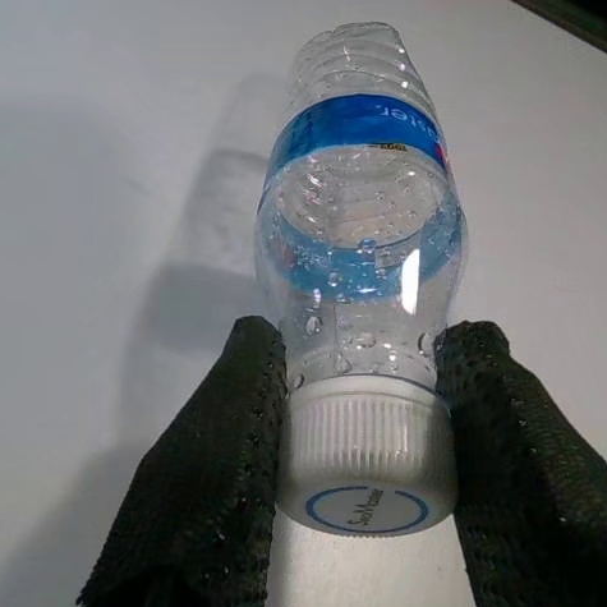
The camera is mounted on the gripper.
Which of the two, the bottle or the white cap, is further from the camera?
bottle

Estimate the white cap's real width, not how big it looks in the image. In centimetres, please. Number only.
3

